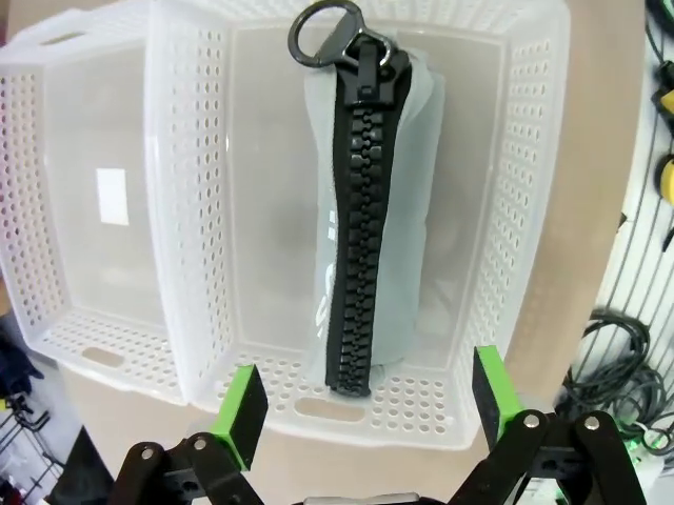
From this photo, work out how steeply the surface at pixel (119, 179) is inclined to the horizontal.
1 degree

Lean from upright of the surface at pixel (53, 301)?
8 degrees

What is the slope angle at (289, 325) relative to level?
0 degrees

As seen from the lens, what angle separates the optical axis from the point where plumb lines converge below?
24 degrees

